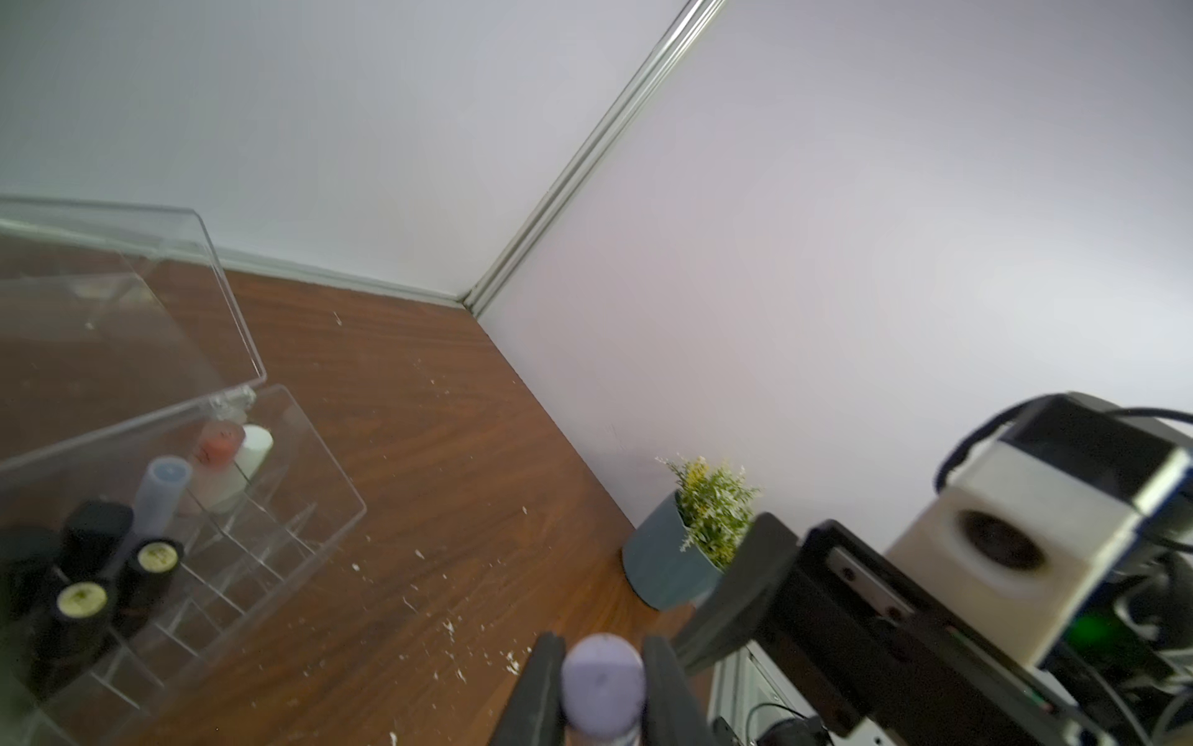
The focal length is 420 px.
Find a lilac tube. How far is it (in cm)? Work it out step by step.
Pixel: (603, 677)
Opposite edges: (561, 689), (645, 689)
Size in pixels = 645 - 561 = 84 px
Actual size ≈ 1.5 cm
Distance from the camera = focal length · actual size / size in pixels = 420 · 1.5 / 84 = 7.5 cm
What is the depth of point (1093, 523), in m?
0.107
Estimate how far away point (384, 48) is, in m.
0.409
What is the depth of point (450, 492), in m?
0.455
